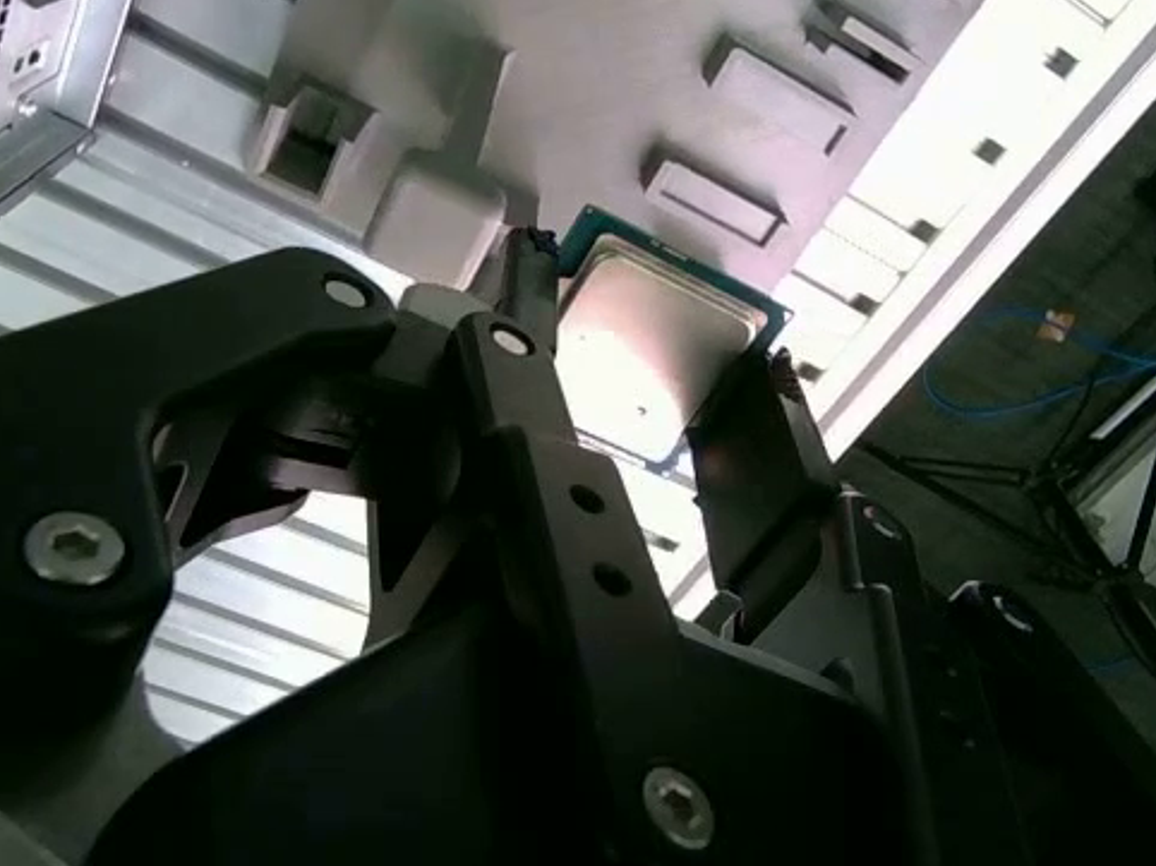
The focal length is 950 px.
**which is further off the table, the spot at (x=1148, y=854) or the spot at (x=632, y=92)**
spot at (x=1148, y=854)

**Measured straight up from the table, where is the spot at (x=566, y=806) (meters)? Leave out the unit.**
0.324

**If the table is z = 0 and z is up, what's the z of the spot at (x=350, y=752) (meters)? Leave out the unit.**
0.322

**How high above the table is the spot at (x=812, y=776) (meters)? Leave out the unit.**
0.314

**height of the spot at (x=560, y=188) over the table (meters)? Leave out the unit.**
0.000

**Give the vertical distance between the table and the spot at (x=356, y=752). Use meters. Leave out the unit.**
0.322

